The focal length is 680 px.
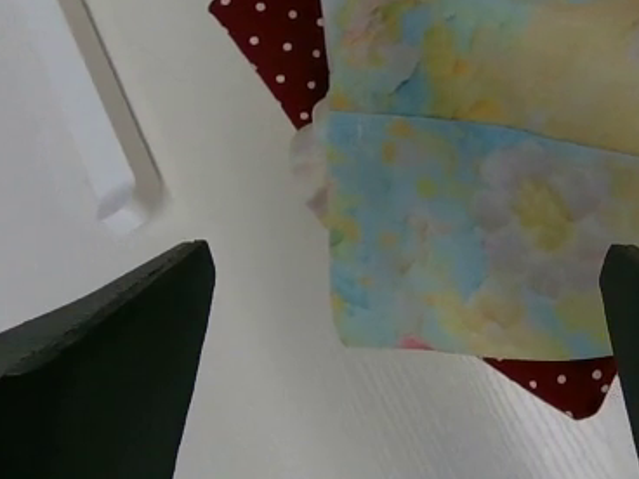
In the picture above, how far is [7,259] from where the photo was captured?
0.42m

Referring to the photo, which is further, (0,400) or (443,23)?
(443,23)

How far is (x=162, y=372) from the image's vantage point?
0.12 m

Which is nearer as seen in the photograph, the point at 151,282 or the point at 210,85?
the point at 151,282

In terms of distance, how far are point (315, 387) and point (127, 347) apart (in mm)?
254

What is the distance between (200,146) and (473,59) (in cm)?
20.7

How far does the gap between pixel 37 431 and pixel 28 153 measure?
0.37m

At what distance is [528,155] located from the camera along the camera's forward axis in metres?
0.20

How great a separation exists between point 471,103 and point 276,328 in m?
0.19

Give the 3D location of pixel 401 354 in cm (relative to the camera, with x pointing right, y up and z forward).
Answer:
(4.1, -5.7, 34.1)

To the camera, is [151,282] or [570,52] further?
[570,52]

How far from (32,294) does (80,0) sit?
0.571ft

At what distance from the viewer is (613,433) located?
303 mm

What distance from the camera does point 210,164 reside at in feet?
1.25

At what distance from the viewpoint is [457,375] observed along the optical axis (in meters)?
0.33

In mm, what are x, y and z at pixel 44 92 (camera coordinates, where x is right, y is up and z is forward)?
(-161, 87, 419)

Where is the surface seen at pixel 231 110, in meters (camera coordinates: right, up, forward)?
(-0.048, 0.071, 0.377)

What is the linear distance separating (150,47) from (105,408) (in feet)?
1.08

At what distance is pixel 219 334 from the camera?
37.5cm

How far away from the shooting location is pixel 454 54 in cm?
21.2

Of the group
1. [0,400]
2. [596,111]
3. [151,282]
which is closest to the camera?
[0,400]

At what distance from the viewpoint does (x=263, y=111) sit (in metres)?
0.37

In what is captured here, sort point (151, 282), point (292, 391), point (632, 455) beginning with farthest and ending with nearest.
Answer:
point (292, 391) → point (632, 455) → point (151, 282)
